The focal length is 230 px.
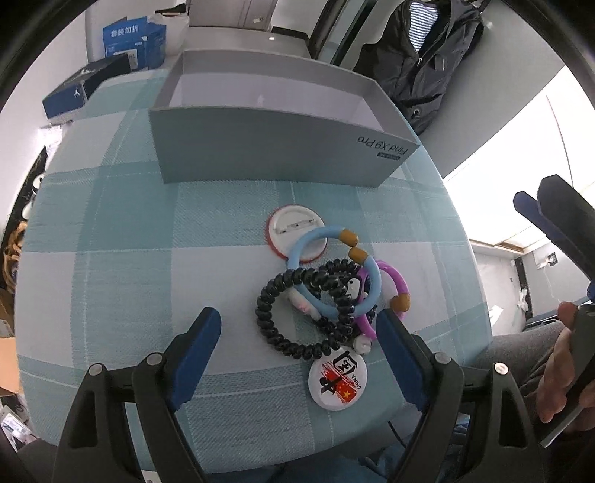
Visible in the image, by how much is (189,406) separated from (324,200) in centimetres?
16.7

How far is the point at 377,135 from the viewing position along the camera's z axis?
13.1cm

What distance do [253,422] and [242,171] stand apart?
0.158 m

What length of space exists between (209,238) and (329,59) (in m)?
1.272

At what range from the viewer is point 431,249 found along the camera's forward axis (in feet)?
0.632

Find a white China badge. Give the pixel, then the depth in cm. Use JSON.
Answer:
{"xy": [338, 383], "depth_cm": 12.0}

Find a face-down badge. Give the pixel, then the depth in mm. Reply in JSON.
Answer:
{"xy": [286, 226], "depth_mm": 151}

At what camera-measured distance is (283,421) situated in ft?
0.352

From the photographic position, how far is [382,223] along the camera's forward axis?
18.3 cm

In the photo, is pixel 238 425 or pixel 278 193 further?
pixel 278 193

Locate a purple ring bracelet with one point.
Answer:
(398, 278)

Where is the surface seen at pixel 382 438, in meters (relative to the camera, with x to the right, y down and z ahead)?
(0.061, 0.132, 0.115)

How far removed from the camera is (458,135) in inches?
13.62

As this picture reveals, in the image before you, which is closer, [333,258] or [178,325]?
[178,325]

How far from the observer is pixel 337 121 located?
117 millimetres

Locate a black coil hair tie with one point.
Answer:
(286, 336)

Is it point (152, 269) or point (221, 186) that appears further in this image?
point (221, 186)

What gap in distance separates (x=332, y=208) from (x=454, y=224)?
6.46 inches

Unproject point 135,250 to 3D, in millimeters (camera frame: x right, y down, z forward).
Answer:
(-99, -2, 115)

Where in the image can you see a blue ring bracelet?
[298,252]

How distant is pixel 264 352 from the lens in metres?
0.121

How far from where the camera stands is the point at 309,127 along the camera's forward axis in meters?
0.119

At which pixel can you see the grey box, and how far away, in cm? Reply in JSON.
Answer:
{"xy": [275, 148], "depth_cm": 13.2}
